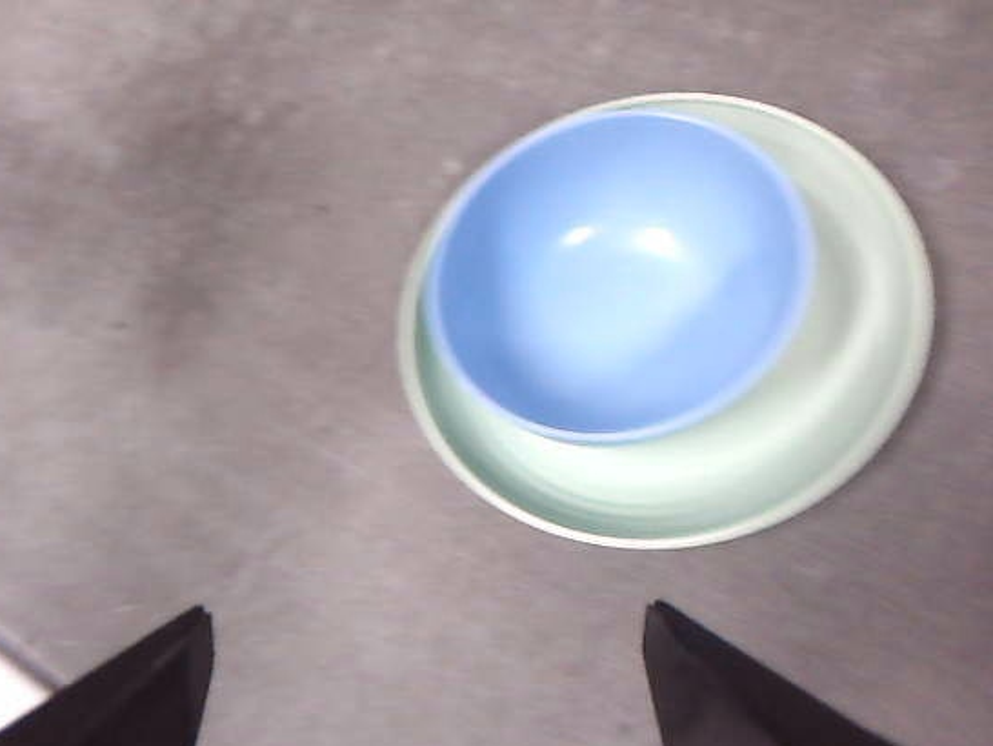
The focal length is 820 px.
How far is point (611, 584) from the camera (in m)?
0.323
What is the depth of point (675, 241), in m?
0.363
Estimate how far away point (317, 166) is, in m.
0.427
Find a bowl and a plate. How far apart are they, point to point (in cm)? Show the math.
Bowl: pixel (621, 264), depth ≈ 36.9 cm
Plate: pixel (717, 481), depth ≈ 31.9 cm
Difference across the image ≈ 9.8 cm
Depth difference = 36.9 - 31.9 = 5.0 cm
Straight-line distance = √(difference across the image² + depth difference²) = √(9.8² + 5.0²) = 11.0 cm
